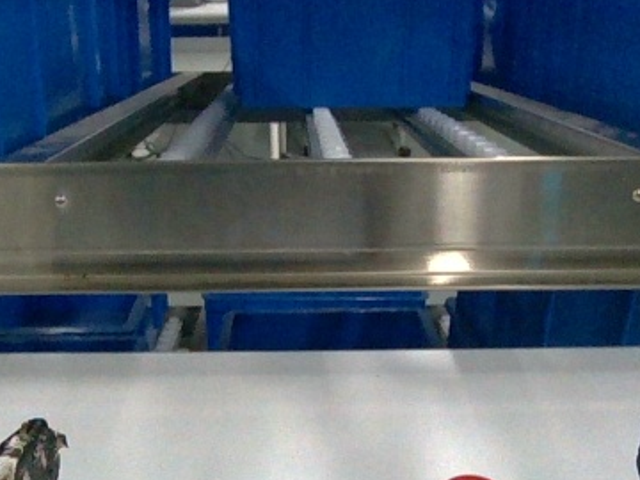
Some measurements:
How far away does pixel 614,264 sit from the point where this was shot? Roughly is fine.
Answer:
roughly 53 cm
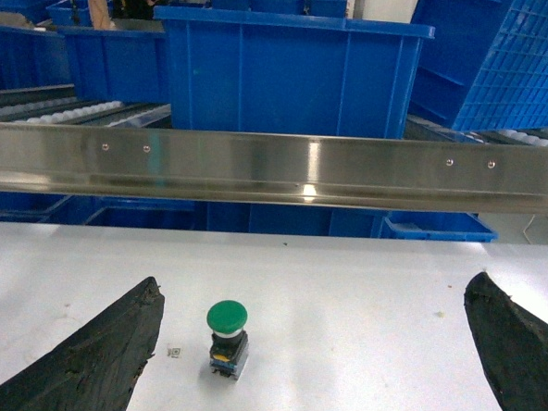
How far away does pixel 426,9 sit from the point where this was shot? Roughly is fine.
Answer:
roughly 70 cm
